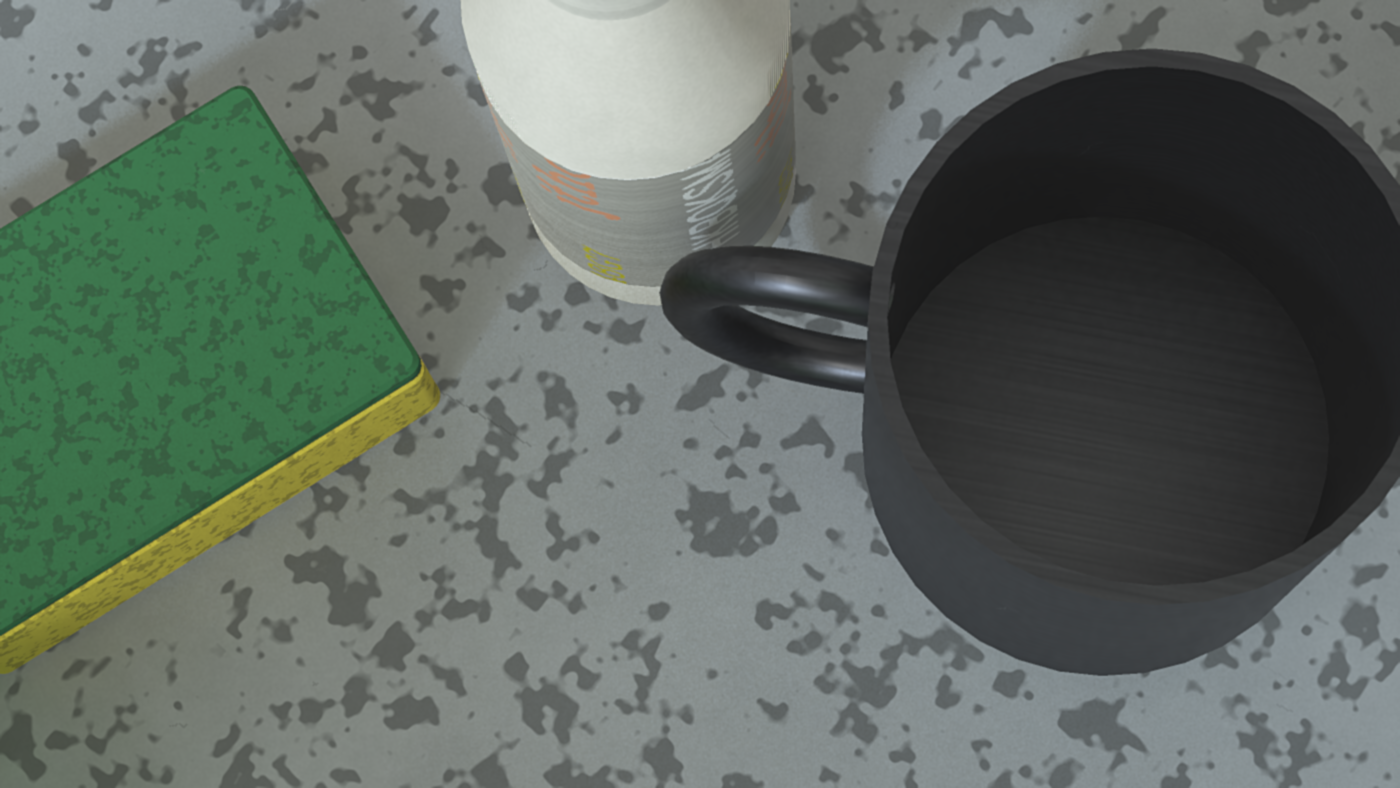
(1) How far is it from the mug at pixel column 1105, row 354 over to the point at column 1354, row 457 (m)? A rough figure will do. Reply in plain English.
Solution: Around 0.06m.
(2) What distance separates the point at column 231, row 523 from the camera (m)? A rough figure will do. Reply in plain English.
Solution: I'd say 0.56m.
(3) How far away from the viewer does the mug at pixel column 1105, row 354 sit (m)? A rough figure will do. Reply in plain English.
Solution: The depth is 0.57m.
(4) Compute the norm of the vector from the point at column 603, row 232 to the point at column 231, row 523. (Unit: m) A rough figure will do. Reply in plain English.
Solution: Close to 0.09m.
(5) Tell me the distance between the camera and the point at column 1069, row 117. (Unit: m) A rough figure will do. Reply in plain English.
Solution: Around 0.51m.
